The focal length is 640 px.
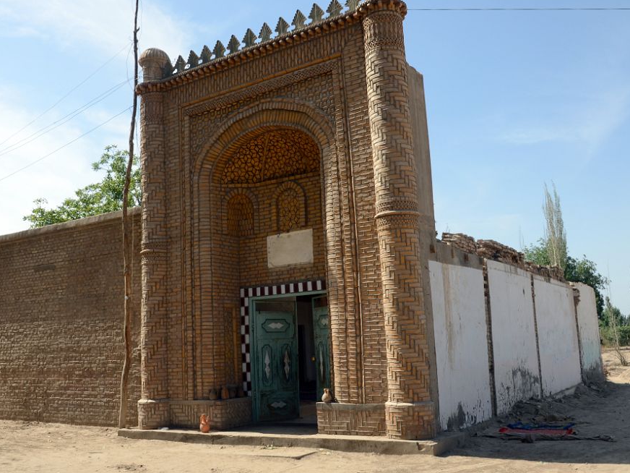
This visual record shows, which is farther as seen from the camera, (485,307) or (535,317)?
(535,317)

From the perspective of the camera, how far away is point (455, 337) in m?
10.5

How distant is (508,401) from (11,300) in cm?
1129

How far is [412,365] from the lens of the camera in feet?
30.0

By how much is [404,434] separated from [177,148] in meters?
6.89

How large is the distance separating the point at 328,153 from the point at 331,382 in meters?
4.00

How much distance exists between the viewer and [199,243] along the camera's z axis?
11.9 meters

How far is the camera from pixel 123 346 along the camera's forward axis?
12.7 meters

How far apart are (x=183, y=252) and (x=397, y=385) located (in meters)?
4.97

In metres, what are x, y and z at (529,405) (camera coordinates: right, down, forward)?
(4.16, 3.27, 12.62)

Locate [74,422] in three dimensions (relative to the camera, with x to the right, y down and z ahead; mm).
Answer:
(-5082, 3919, 13384)

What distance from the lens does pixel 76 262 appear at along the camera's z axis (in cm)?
1379

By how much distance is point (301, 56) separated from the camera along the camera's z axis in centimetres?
1099

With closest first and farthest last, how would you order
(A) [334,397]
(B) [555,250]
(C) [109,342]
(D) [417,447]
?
(D) [417,447], (A) [334,397], (C) [109,342], (B) [555,250]

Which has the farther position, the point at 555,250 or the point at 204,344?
the point at 555,250

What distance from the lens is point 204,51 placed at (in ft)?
40.6

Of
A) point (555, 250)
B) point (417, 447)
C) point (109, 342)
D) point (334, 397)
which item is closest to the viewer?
point (417, 447)

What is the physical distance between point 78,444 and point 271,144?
256 inches

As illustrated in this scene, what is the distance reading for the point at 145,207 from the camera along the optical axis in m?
12.3

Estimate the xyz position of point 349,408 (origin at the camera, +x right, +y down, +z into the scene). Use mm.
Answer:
(517, 2599, 9756)

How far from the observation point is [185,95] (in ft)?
41.0

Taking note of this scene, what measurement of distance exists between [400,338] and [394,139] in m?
2.95

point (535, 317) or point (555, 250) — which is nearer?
point (535, 317)
